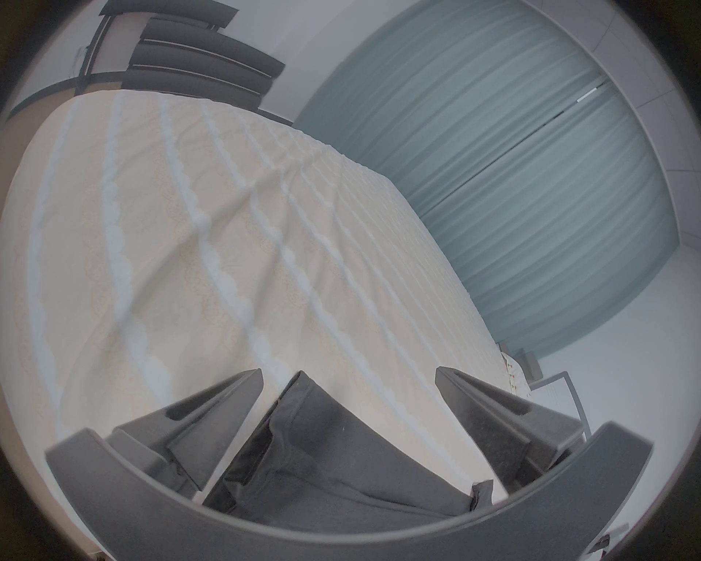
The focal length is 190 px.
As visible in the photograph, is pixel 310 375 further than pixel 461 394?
Yes

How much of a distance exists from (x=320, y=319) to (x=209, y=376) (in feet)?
0.382

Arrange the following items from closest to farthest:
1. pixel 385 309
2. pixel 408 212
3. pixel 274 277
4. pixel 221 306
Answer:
pixel 221 306 < pixel 274 277 < pixel 385 309 < pixel 408 212

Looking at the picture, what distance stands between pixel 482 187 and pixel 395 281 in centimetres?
135.5

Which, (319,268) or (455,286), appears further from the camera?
(455,286)

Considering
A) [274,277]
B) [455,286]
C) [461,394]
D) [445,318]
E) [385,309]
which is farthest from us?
[455,286]

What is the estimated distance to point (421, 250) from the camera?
2.267ft

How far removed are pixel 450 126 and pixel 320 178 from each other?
57.04 inches

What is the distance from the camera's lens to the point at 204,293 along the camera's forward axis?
0.123 metres

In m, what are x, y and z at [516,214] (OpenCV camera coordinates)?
(1.228, -0.484, 1.065)

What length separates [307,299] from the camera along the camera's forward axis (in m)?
0.196

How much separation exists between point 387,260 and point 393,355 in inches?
8.06

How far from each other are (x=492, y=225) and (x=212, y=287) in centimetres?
162.5

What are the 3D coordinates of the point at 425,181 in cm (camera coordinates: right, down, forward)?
(58.9, -76.8, 130.9)

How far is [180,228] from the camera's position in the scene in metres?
0.127

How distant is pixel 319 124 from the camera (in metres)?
1.591

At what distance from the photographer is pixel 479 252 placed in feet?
4.177

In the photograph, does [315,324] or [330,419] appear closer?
[330,419]

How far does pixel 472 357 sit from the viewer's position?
51.0cm

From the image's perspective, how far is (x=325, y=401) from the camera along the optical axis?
0.456 ft

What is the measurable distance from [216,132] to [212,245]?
0.229 m

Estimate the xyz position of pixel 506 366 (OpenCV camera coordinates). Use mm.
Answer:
(1117, 610, 1027)

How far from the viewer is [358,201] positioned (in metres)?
0.464
